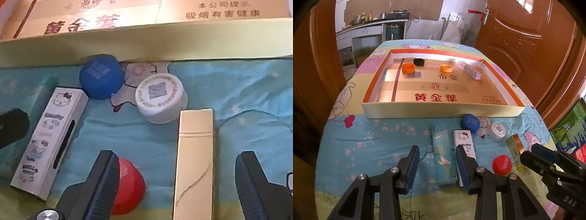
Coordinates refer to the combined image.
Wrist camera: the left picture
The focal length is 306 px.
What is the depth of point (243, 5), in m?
0.229
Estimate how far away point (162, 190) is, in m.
0.151
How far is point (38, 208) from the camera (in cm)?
15.6
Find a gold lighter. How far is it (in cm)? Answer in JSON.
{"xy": [194, 165], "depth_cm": 13.9}
